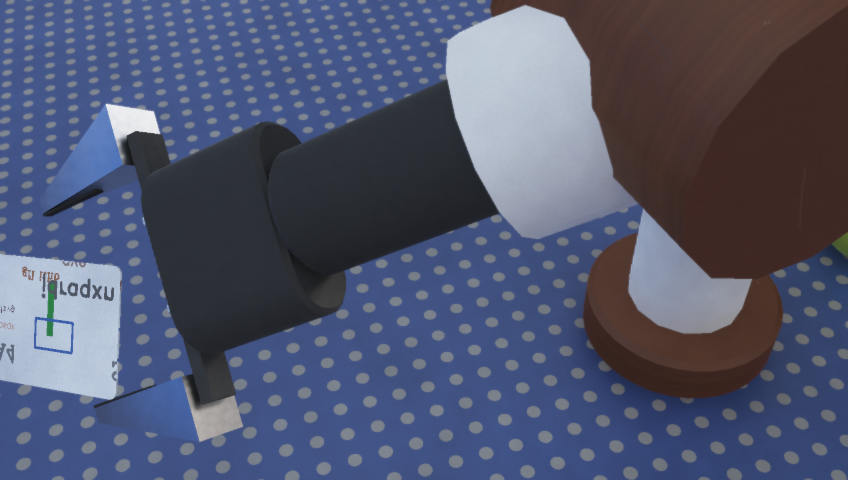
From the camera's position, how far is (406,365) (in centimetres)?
58.9

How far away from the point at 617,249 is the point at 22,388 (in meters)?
0.397

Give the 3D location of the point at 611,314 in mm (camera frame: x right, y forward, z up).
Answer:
(117, 570, -47)

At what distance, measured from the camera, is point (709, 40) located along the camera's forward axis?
0.218 m

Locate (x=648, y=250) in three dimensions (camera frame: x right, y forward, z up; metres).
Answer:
(0.133, 0.540, -0.006)

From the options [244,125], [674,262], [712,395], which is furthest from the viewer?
[244,125]

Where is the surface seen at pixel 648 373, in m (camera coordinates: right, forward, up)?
(0.137, 0.557, -0.082)

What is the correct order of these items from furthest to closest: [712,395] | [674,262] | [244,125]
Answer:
[244,125], [712,395], [674,262]

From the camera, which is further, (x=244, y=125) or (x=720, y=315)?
(x=244, y=125)

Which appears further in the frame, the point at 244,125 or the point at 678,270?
the point at 244,125

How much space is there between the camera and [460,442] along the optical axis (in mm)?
547

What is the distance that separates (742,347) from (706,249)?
33.3 cm

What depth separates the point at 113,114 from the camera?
0.350m

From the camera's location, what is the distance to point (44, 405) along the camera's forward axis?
0.571 metres

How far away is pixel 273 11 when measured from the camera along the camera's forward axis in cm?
90.4

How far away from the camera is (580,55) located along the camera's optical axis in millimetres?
251

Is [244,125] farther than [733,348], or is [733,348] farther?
[244,125]

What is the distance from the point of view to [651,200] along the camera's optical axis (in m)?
0.244

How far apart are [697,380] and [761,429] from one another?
0.160ft

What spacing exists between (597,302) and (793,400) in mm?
134

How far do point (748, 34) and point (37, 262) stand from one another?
0.977ft

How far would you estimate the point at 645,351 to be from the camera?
0.550 metres

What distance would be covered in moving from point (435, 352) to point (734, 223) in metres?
0.370
